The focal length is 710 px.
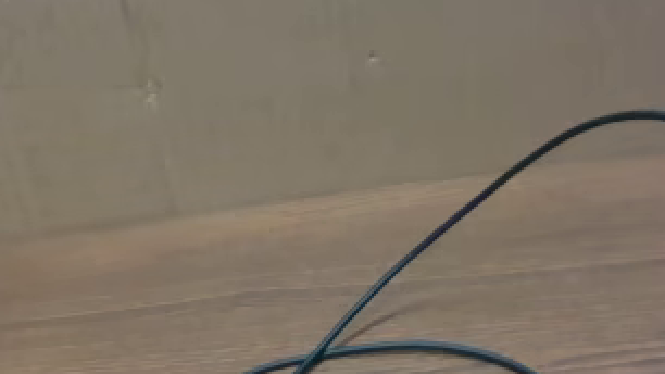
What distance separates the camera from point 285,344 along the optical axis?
43.5 centimetres

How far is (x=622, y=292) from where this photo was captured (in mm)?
441

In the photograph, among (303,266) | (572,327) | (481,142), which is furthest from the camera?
(481,142)

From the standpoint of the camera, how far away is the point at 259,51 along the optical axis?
0.591 metres

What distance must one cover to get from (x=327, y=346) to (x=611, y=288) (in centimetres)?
17.4

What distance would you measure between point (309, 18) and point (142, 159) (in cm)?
19.4

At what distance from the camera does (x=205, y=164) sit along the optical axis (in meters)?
0.628

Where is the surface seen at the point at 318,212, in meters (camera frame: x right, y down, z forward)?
(-0.014, 0.022, 0.603)

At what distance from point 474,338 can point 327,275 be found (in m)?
0.124

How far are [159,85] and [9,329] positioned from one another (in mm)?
240

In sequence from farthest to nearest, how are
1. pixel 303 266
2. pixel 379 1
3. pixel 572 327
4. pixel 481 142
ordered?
pixel 481 142
pixel 379 1
pixel 303 266
pixel 572 327

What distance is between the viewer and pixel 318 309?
46.7 centimetres

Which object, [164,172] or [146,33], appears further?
[164,172]

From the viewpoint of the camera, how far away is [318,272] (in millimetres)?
510

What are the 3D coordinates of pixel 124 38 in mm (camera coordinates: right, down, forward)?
(-177, -126, 588)

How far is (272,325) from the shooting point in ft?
1.500

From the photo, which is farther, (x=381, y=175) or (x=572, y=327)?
(x=381, y=175)

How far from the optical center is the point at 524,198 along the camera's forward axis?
57.4 cm

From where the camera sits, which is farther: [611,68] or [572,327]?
[611,68]

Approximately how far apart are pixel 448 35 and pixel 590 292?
9.44 inches

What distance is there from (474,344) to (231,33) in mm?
322

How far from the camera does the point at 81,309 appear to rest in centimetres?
50.9

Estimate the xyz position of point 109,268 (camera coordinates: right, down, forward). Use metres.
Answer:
(-0.185, 0.067, 0.563)
